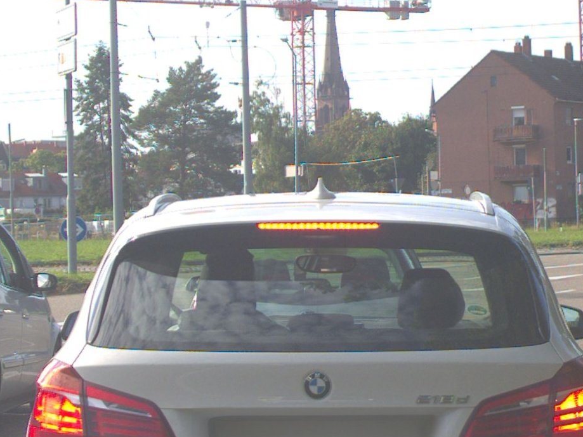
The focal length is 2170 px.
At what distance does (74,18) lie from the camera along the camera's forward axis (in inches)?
1543

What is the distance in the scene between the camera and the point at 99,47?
37540 millimetres

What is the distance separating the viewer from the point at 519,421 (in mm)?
5870

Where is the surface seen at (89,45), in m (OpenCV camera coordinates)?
(-3.55, -3.01, 38.28)

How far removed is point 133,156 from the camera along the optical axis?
71078mm

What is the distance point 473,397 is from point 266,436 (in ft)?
1.88

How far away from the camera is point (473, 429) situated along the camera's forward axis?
5866 millimetres

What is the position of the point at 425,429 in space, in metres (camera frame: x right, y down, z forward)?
(0.36, 0.57, 5.89)

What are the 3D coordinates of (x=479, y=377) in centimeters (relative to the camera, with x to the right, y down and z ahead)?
(50, 42, 582)

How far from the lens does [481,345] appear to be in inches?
232

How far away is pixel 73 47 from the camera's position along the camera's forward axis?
3909 cm

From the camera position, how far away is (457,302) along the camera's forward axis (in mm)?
5823

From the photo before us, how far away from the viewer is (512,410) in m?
5.86
